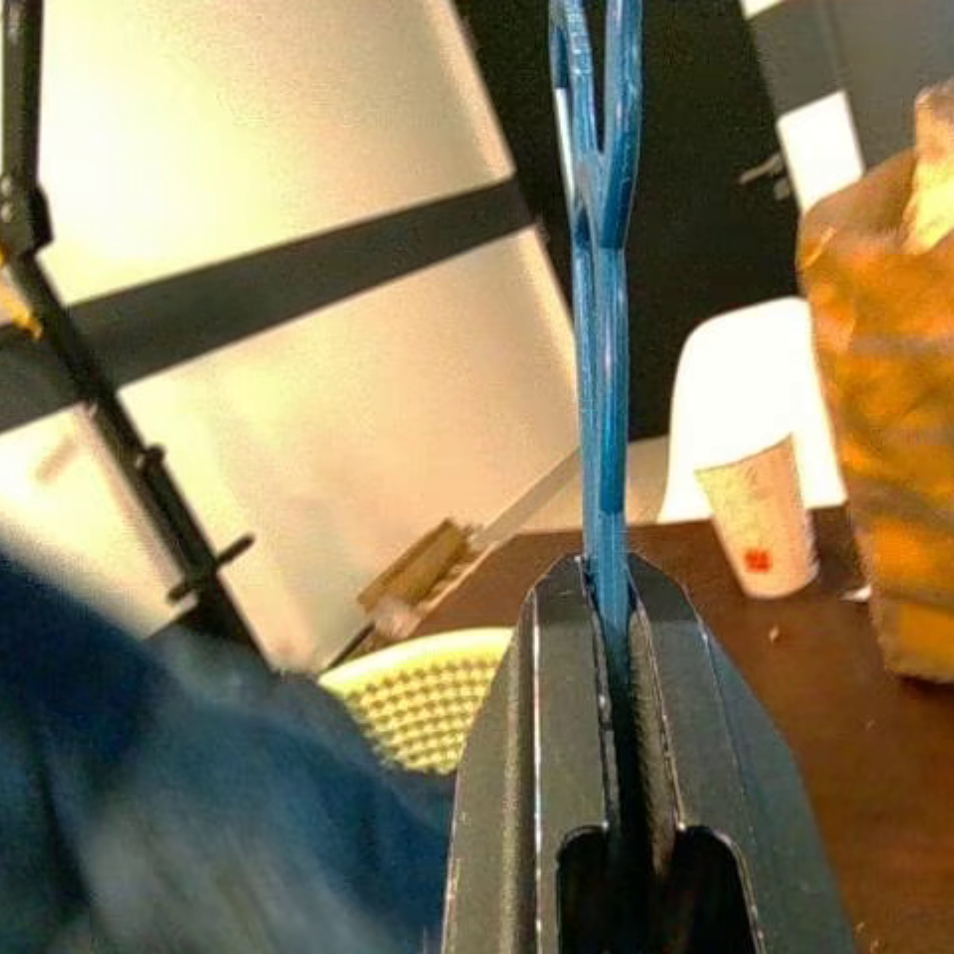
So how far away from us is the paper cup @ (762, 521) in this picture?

Close to 57.5 cm.

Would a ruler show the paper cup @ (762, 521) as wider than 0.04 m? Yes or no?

Yes

